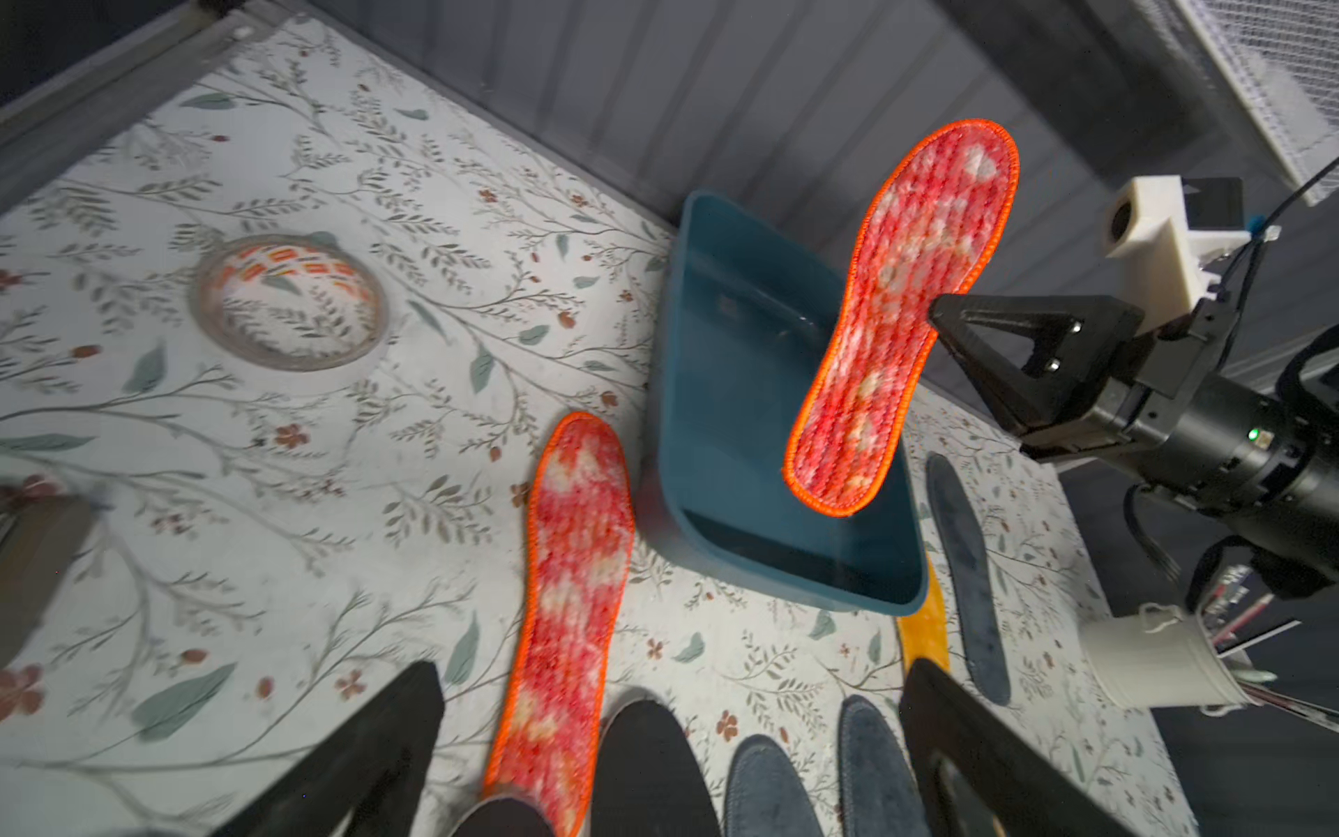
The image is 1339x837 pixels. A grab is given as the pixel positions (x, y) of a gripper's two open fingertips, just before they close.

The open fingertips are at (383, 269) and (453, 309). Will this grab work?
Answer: No

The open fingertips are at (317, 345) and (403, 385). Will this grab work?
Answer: Yes

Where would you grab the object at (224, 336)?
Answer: [[135, 334], [281, 313]]

